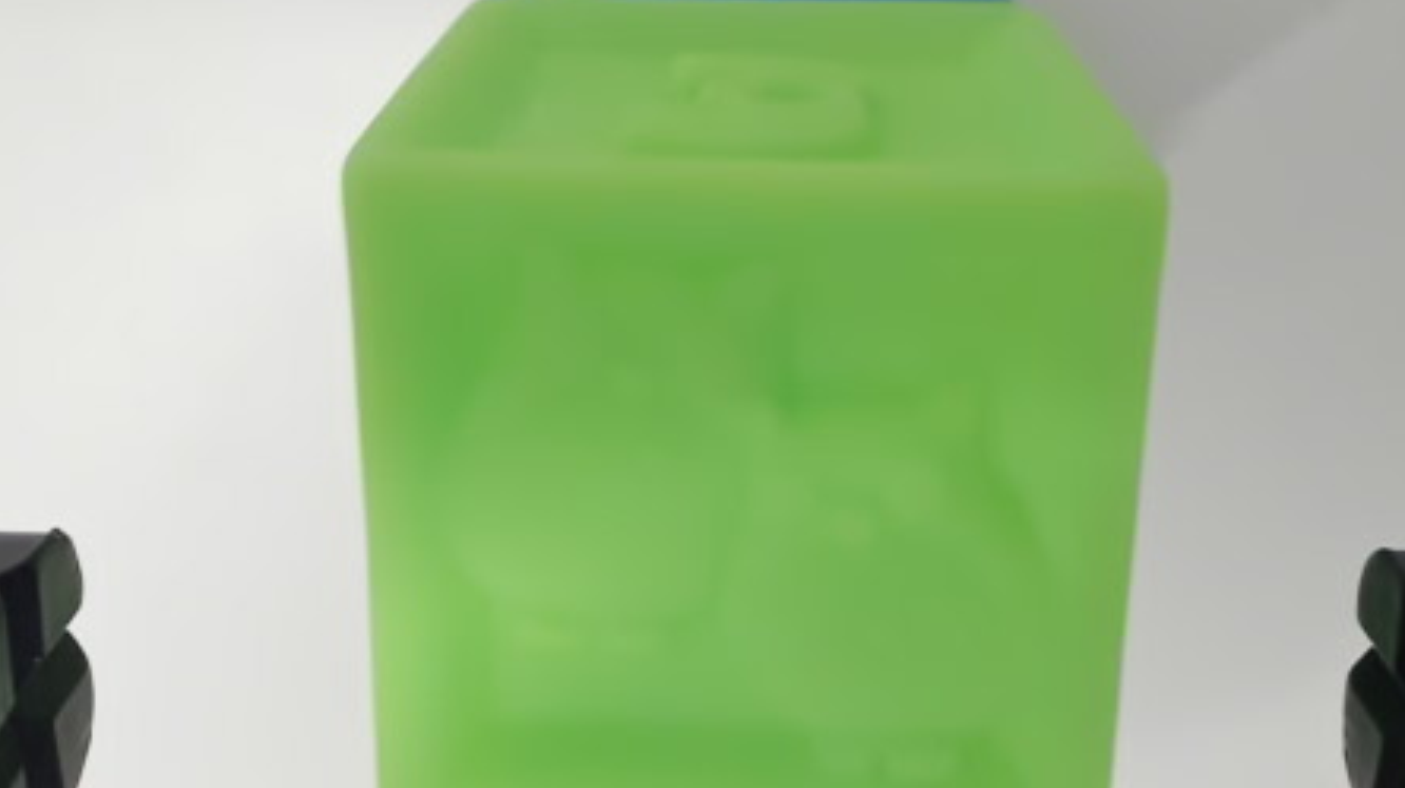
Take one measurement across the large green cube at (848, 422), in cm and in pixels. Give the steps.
Actual size ≈ 5.4 cm
Edge pixels: (363, 411), (1141, 429)
Apparent size = √((1141 - 363)² + (429 - 411)²) = 778 px
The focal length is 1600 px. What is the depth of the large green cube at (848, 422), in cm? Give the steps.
Distance = focal length × actual size / apparent size = 1600 × 5.4 / 778 = 11.1 cm
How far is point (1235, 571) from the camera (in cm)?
23.4
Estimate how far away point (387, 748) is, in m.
0.118
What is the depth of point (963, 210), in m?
0.108
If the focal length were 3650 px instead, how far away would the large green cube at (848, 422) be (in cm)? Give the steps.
Distance = focal length × actual size / apparent size = 3650 × 5.4 / 778 = 25.3 cm
